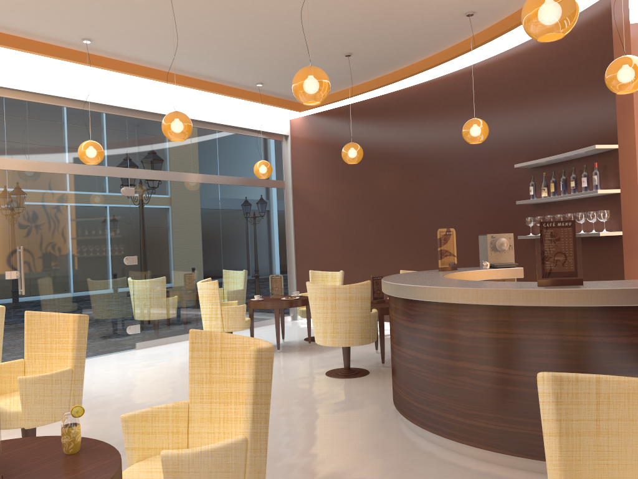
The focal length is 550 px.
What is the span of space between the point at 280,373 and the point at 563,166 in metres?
3.98

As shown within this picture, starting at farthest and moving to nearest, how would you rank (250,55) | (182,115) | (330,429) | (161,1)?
(250,55)
(161,1)
(182,115)
(330,429)

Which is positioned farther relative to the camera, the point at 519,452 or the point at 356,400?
the point at 356,400

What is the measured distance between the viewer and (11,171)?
6860 mm

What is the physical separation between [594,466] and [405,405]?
2.63m

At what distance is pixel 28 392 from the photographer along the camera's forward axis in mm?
3406

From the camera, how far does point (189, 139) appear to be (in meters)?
8.85

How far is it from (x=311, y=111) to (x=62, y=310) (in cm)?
547

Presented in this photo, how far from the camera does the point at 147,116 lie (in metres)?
8.30

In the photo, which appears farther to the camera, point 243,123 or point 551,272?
point 243,123

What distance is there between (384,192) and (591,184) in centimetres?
361

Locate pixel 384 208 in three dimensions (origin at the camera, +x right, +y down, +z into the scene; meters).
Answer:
(1.06, -0.51, 9.02)

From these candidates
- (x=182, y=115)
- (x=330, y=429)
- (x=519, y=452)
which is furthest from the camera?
(x=182, y=115)

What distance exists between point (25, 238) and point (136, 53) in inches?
108

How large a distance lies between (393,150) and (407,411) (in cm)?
550

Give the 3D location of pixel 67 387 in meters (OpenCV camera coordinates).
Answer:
(-1.63, 0.96, 3.59)

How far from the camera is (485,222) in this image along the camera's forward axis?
751 cm

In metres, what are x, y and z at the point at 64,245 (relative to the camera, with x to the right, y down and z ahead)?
(-3.37, 0.08, 7.31)

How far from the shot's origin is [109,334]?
772 centimetres

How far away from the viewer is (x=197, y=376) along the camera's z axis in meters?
2.69

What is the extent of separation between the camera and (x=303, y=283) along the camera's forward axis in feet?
33.9

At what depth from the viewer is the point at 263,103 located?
944 centimetres

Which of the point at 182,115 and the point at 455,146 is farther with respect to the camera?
the point at 455,146
